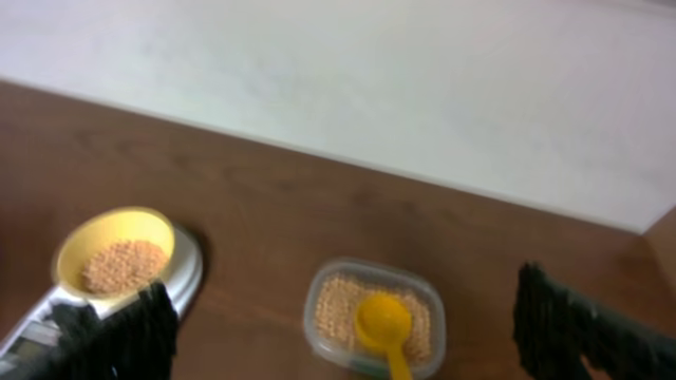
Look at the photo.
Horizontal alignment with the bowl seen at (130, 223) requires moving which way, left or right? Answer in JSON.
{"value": "left"}
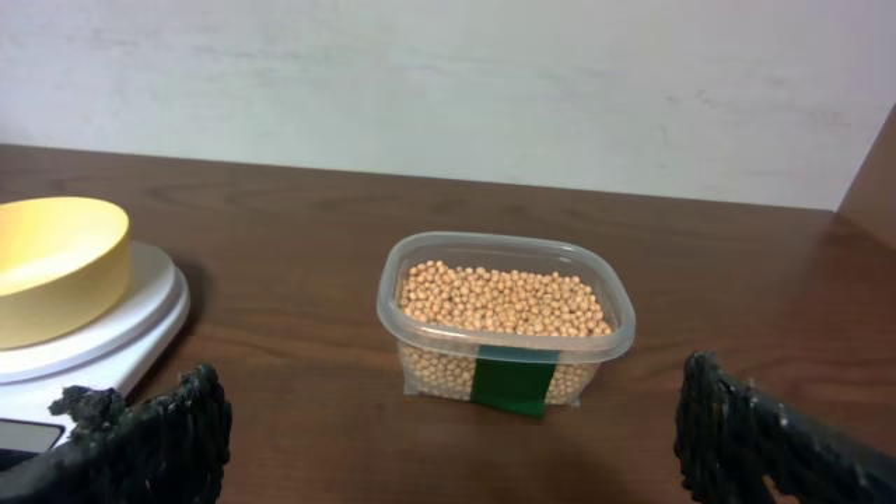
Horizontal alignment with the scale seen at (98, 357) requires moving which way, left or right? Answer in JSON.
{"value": "left"}
